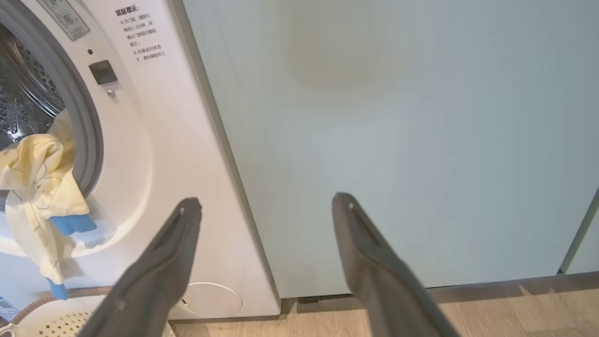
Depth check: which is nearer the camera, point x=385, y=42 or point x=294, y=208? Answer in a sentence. Measured from the camera, the closer of point x=385, y=42 and point x=294, y=208 is point x=385, y=42.
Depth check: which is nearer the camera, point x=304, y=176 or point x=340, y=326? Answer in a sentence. Measured from the camera, the closer of point x=304, y=176 and point x=340, y=326 is point x=304, y=176.
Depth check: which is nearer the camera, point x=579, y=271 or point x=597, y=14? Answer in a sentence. Measured from the camera, the closer of point x=579, y=271 and point x=597, y=14 is point x=597, y=14.
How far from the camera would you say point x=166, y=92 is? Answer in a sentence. By my estimate, point x=166, y=92 is 30.6cm from the camera.
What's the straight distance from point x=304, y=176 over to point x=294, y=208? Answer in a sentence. The real-world distance between point x=304, y=176 and point x=294, y=208 is approximately 5.3cm.
